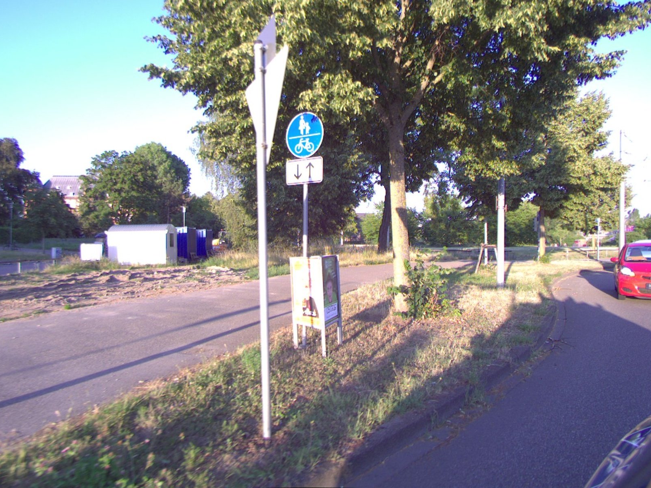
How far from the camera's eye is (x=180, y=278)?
45.6ft

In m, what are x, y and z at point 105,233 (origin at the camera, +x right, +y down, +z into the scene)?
(-13.21, -0.62, 23.72)

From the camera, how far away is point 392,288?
7.36m

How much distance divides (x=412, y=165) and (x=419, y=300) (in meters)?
4.71

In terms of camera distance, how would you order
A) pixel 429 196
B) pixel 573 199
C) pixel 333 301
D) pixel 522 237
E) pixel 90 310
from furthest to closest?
pixel 522 237 → pixel 429 196 → pixel 573 199 → pixel 333 301 → pixel 90 310

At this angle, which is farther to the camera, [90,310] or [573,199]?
[573,199]

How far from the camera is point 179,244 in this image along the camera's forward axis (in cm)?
2814

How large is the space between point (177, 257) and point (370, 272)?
14.8 metres

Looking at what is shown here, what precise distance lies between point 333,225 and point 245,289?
10.4 m

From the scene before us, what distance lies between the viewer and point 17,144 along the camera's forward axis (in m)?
63.2

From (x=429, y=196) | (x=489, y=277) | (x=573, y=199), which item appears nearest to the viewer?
(x=489, y=277)

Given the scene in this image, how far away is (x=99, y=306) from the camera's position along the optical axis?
8171mm

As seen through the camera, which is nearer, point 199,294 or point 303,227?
point 199,294

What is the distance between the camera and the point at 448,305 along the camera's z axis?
8.08m

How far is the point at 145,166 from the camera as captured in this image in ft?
223

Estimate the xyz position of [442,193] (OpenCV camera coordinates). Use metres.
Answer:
(8.22, -3.43, 28.76)

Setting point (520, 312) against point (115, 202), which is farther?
point (115, 202)

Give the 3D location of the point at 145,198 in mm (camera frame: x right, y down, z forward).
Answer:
(-30331, -7412, 66754)

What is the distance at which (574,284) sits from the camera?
13939 millimetres

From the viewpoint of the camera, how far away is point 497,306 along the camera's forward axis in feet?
28.5

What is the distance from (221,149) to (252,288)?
4922 mm

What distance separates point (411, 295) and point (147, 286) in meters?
7.56

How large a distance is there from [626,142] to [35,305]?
32.8m
